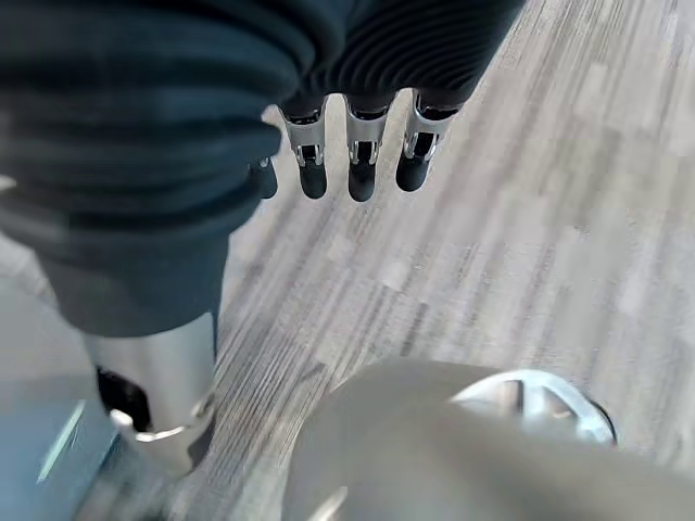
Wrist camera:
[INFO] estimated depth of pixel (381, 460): 15.9 centimetres.
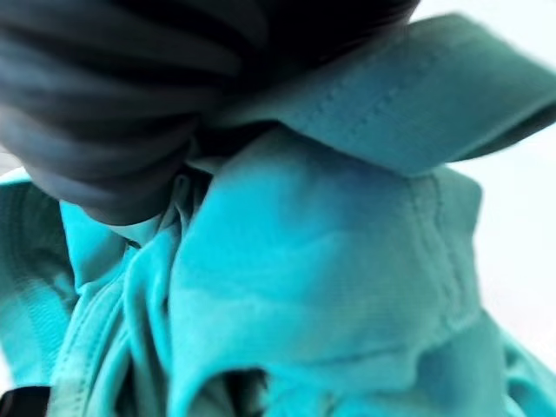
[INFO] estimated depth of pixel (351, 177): 6.0 centimetres.
